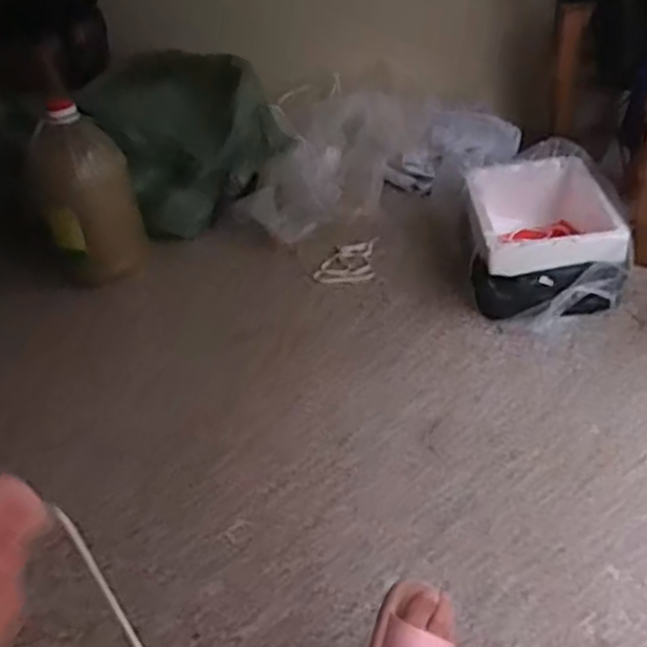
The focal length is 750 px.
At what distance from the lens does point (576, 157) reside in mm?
1516

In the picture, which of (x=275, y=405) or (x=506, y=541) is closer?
(x=506, y=541)

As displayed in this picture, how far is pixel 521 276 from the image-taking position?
132.2 cm

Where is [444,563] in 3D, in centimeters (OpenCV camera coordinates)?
(16.2, 32.2, 100.4)

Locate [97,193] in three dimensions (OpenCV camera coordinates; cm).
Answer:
(-44.4, -25.6, 147.5)

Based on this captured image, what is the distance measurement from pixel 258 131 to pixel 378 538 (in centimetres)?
98.5

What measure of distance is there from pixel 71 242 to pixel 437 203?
0.757 metres

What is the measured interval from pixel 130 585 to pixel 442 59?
4.728 ft

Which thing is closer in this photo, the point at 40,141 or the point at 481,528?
the point at 481,528

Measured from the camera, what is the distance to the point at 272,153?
169.3 centimetres

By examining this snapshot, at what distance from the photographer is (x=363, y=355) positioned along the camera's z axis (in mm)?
1340

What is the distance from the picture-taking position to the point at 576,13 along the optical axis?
1596 millimetres

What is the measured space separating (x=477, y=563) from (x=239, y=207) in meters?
0.973

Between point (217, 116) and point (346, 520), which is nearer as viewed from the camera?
point (346, 520)

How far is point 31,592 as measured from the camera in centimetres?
97.7

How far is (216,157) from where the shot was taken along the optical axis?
1646 mm

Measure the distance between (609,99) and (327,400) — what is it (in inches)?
37.39

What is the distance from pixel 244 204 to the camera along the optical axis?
66.18 inches

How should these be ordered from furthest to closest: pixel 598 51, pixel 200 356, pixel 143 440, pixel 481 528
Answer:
pixel 598 51
pixel 200 356
pixel 143 440
pixel 481 528

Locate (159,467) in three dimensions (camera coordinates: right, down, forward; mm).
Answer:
(-258, 226, 1180)

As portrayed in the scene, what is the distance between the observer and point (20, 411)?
4.119ft

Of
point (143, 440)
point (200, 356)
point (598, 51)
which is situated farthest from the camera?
point (598, 51)

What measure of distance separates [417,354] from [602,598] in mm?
517
